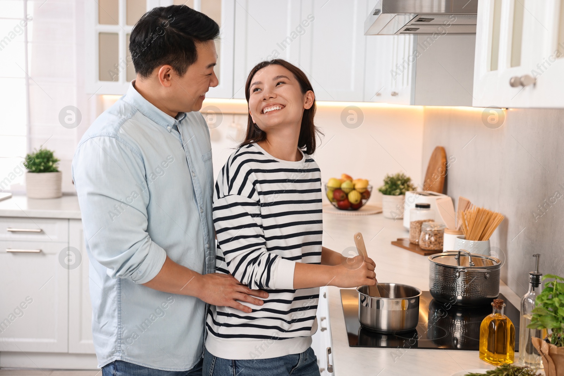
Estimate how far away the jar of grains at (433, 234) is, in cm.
202.1
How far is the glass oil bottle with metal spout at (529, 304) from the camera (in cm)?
101.5
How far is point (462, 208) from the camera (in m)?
2.018
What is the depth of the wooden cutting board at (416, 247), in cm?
209.8
